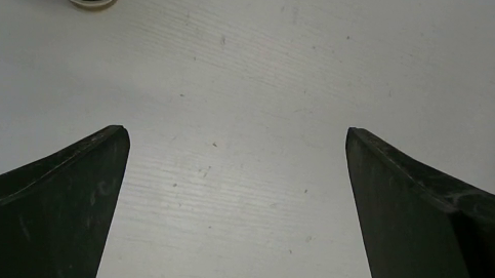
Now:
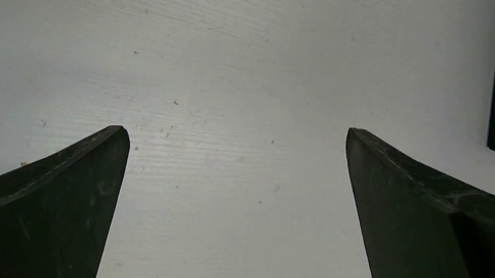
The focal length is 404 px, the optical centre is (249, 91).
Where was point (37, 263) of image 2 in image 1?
on the gripper
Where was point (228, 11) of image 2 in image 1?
[269, 62]
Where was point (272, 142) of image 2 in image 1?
[305, 191]
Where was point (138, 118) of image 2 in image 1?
[179, 156]
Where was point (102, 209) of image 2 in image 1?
on the gripper
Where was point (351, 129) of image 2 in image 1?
on the gripper
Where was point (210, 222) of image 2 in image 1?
[239, 266]
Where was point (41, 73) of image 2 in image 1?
[98, 108]
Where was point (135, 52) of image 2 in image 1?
[182, 95]
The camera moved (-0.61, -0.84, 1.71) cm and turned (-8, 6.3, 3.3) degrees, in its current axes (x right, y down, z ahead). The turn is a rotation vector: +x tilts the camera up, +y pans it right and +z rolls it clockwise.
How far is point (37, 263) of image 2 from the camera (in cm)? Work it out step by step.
Same point in image 1: it moves with the camera, so can't triangulate
Depth by eye ≈ 8.9 cm
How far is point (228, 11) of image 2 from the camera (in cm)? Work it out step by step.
Same point in image 1: (269, 62)
Lens distortion: small
Without the rotation = (269, 62) rotated by (8, -6.3, -3.3) degrees = (221, 4)
Disparity in x = 221 - 228 = -7 px, too small to triangulate
Depth by eye ≈ 30.1 cm
